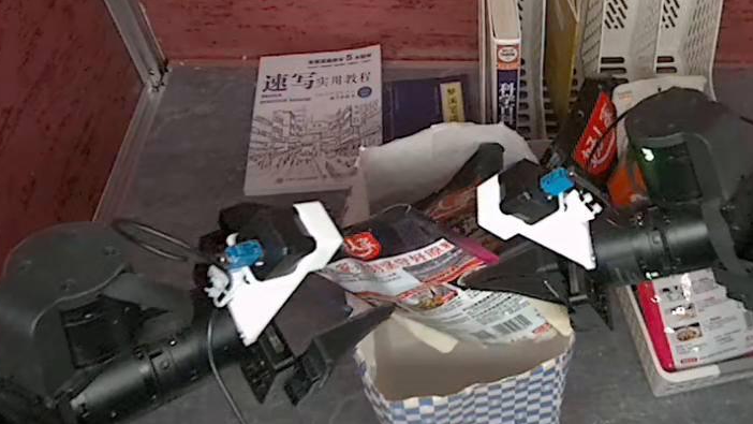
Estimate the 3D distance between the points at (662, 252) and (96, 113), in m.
0.909
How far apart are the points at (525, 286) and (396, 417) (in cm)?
17.6
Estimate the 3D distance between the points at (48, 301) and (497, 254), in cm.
29.3
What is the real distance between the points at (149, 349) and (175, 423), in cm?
49.2
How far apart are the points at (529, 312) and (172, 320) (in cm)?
27.7
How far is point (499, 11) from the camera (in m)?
0.953
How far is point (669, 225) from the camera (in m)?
0.524
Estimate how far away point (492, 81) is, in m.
0.971
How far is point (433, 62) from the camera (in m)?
1.272
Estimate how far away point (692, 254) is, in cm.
52.0
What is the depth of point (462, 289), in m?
0.601
